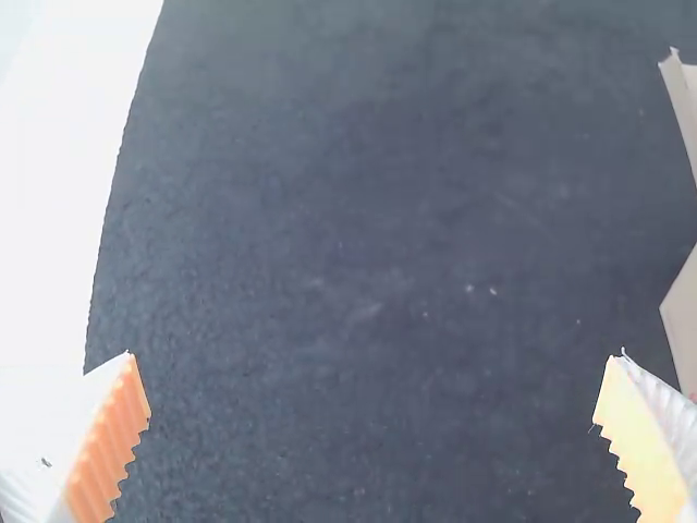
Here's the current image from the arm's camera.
[request] So which is further, the box located at <681, 316> or pixel <50, 211>?
[reply] pixel <50, 211>
[request] Who's farther from the camera here, pixel <492, 26> or pixel <554, 359>?
[reply] pixel <492, 26>
[request] What's the distance from my viewpoint to pixel <190, 213>? Measure in mm. No need to be exact.
[reply] about 464 mm
[request] Which is the far one, pixel <217, 46> or pixel <660, 149>?
[reply] pixel <217, 46>
[request] The box located at <681, 316> is how far from pixel <554, 359>? Measure in mm. No need to be exact.
[reply] about 94 mm
[request] Please tell me the depth of pixel <60, 325> as seen from the camera. Measure in mm. No need to be exact.
[reply] about 426 mm
